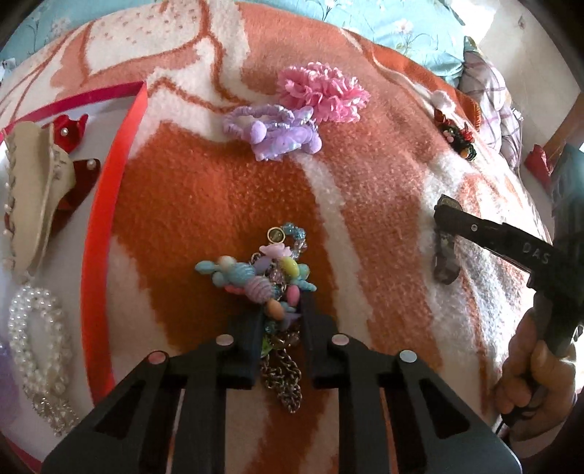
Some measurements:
Give me the range from the camera to point (308, 175). Measure in inches. Approximately 7 in.
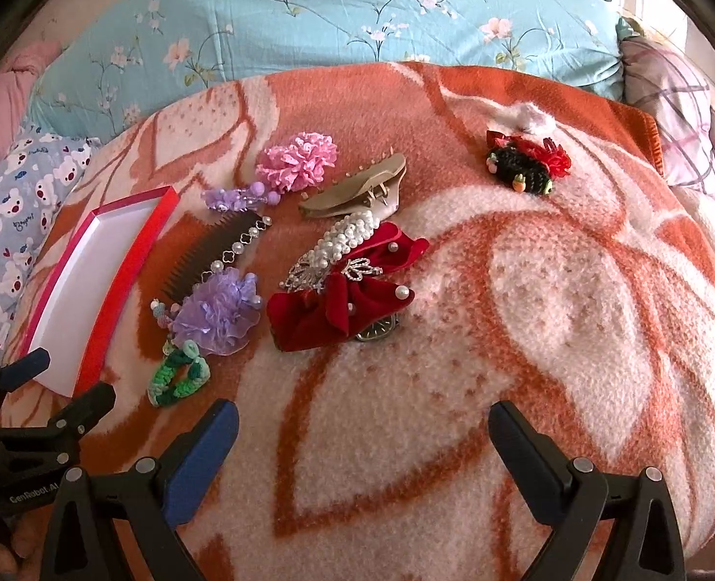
Give me the range from the camera to point (358, 146). Measure in inches. Approximately 13 in.
